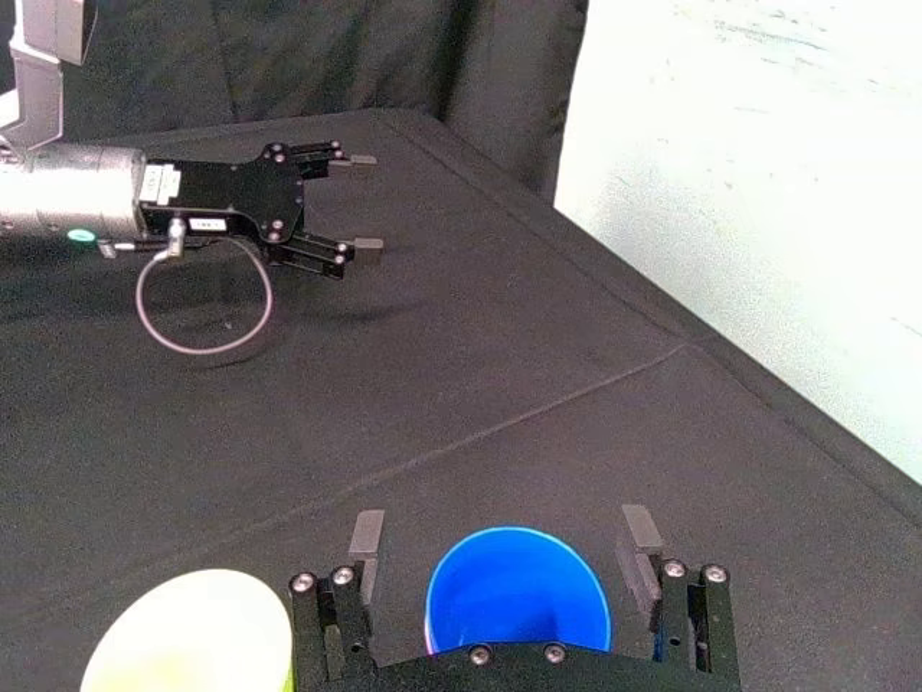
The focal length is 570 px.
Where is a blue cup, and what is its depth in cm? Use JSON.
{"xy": [510, 584], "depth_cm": 24.3}
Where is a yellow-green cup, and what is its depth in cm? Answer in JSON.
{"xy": [209, 630], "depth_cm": 20.1}
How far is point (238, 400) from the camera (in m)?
0.380
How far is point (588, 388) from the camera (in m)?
0.413
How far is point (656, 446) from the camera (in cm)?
37.6
